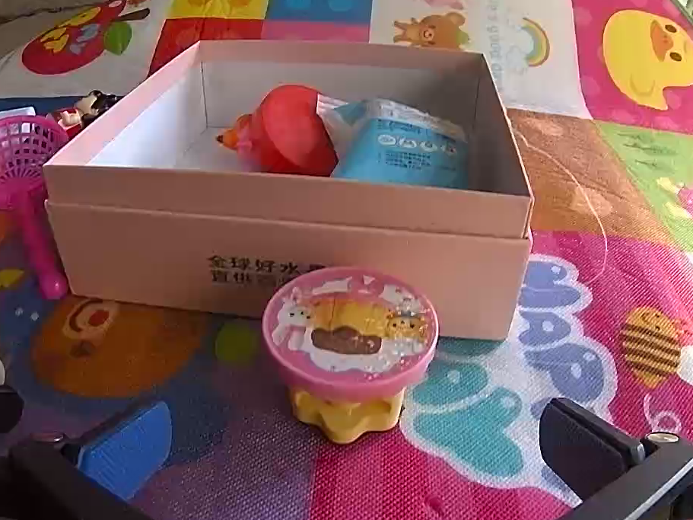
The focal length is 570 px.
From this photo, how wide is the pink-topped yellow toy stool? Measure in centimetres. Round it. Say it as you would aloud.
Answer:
Five centimetres.
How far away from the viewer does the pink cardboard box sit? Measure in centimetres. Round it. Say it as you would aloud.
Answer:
Twenty-one centimetres.
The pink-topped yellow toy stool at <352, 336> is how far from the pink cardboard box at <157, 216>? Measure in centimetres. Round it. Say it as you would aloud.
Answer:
Ten centimetres.
